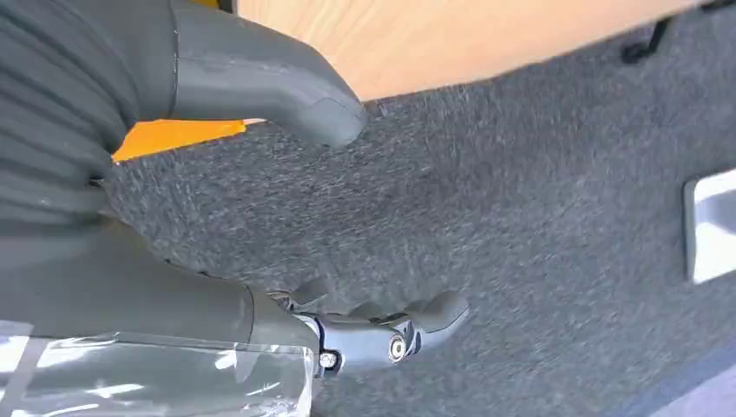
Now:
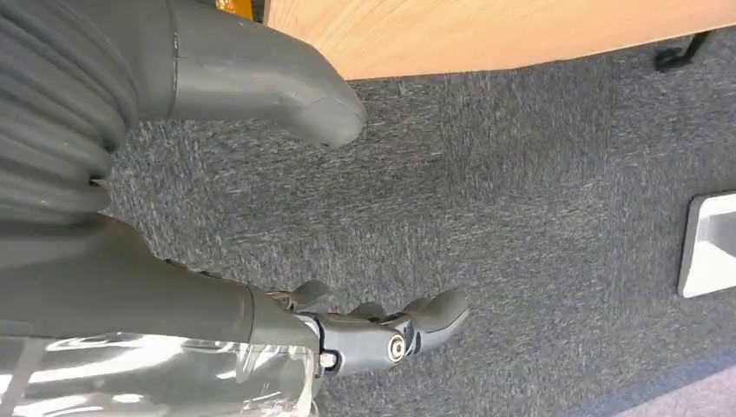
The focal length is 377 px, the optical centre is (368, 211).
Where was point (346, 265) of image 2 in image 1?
[350, 291]
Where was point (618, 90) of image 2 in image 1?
[592, 87]
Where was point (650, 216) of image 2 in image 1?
[647, 205]
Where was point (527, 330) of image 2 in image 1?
[543, 336]
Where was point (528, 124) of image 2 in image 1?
[511, 130]
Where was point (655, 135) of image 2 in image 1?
[636, 125]
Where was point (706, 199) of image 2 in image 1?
[699, 181]
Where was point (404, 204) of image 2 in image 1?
[400, 222]
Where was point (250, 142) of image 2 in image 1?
[241, 179]
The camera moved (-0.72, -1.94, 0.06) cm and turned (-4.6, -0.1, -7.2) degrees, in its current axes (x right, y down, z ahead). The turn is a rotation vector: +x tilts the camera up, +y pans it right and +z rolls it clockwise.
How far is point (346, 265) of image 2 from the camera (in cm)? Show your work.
In image 1: (350, 291)
Lens distortion: small
With the camera's turn undone = (350, 291) rotated by (4.6, 0.1, 7.2) degrees = (343, 257)
Parallax in y = 257 - 265 = -8 px, too small to triangulate
Depth ≈ 89.3 cm
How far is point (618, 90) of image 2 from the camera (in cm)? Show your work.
In image 1: (592, 87)
Lens distortion: small
With the camera's turn undone = (592, 87) rotated by (4.6, 0.1, 7.2) degrees = (615, 83)
Parallax in y = 83 - 90 = -7 px, too small to triangulate
Depth ≈ 102.7 cm
